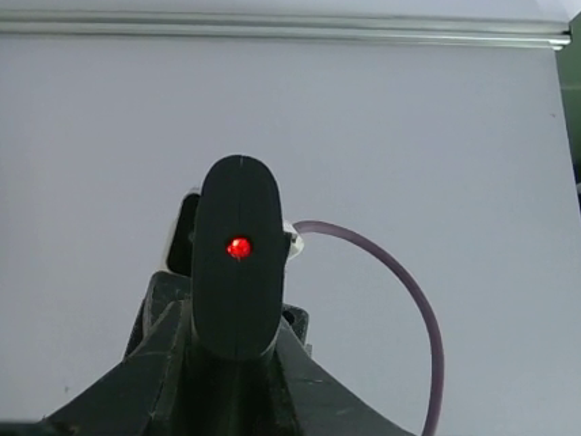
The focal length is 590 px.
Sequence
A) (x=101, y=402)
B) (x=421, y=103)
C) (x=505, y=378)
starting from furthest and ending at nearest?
(x=421, y=103) > (x=505, y=378) > (x=101, y=402)

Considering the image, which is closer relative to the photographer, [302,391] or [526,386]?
[302,391]

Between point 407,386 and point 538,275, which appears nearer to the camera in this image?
point 407,386

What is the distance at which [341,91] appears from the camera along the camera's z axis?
93.6cm

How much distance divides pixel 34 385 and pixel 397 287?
53.1 centimetres

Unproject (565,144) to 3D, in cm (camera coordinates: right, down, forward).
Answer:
(43.1, -11.5, 98.6)

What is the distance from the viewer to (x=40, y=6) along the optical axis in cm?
83.5

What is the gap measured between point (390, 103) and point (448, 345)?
1.238ft

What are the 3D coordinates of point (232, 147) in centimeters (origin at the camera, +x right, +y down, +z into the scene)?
(-8.8, -10.5, 88.2)

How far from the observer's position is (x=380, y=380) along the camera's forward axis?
0.844m

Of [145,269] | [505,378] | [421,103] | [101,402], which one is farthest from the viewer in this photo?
[421,103]

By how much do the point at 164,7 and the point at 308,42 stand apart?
0.754 feet

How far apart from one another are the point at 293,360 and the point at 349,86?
86.7 centimetres

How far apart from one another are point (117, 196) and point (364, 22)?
0.466 meters

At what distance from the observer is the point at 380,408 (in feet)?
2.739

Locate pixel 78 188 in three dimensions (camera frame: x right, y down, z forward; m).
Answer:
(-0.308, -0.044, 0.824)

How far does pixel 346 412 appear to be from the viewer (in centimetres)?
8.7

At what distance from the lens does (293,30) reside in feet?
3.040

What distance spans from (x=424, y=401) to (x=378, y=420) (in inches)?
32.15

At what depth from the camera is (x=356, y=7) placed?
0.917 metres

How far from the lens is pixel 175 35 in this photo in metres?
0.904

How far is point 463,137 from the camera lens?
0.955 metres

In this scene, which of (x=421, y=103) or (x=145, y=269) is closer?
(x=145, y=269)
